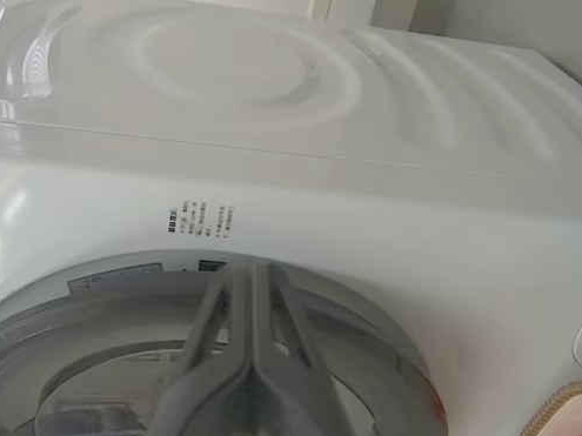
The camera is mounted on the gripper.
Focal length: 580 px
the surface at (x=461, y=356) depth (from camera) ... 0.512 meters.
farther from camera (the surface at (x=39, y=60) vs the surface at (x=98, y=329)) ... The surface at (x=39, y=60).
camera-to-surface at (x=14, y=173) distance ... 0.395 meters.
